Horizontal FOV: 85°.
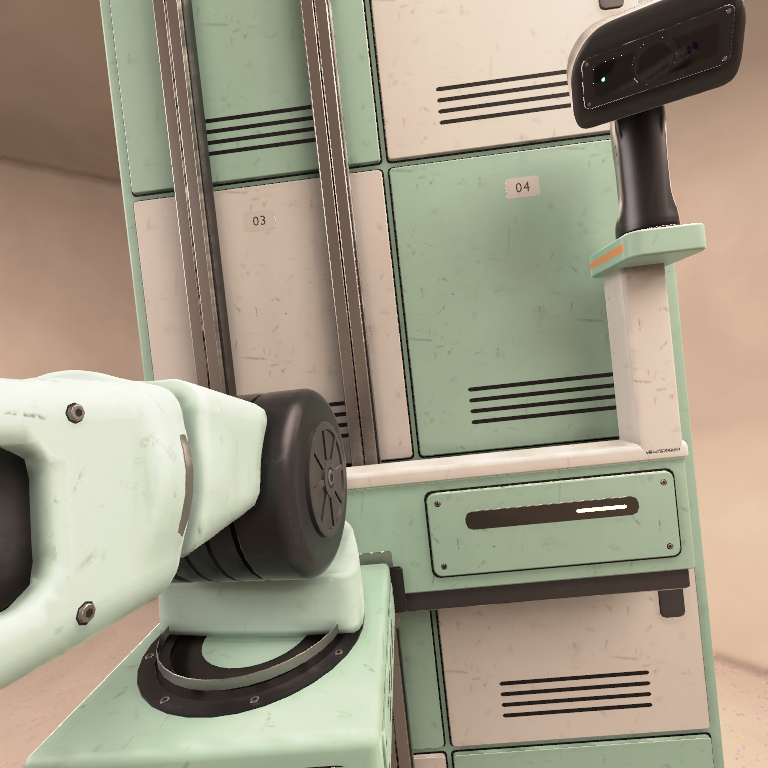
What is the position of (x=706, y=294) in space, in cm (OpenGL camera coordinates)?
(116.5, 32.3, -151.7)

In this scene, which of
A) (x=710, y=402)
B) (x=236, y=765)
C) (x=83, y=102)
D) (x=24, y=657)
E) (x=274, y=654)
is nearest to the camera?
(x=24, y=657)

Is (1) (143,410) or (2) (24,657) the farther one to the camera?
(1) (143,410)

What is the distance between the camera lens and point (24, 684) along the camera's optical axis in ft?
6.156

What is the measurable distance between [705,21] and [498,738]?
23.87 inches

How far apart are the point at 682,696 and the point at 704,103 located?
1.864 m

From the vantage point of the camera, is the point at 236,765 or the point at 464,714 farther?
the point at 464,714

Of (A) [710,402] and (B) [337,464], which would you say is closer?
(B) [337,464]

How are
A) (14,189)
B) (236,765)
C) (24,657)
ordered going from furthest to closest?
(14,189) → (236,765) → (24,657)

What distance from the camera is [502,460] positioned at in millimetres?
360

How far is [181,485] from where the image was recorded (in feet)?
0.496

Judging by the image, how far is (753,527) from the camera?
147.8 cm

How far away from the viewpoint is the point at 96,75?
5.654 ft

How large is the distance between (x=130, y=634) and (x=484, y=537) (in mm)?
2594

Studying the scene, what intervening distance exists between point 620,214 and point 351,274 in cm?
23.1

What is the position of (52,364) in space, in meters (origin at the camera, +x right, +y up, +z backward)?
(-1.807, 0.106, -2.288)

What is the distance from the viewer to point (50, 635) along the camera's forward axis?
0.105 meters

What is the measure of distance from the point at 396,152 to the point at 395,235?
0.267ft

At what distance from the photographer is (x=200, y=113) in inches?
16.37

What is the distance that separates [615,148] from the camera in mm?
339

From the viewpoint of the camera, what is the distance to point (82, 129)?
80.48 inches

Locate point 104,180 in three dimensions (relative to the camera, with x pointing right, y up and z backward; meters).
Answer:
(-1.671, 1.216, -2.509)

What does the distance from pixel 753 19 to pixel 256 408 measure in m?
2.085
